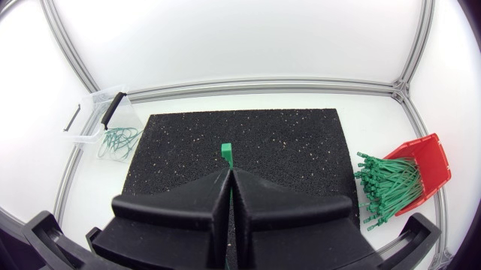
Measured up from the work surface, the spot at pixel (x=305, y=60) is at 92mm.
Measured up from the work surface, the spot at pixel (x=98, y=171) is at 0mm.
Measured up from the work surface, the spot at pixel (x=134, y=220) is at 333mm.
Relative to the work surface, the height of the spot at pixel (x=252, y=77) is 35mm.
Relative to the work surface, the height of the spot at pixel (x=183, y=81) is 39mm.
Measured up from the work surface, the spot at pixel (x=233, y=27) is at 212mm.
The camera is 375mm above the work surface.
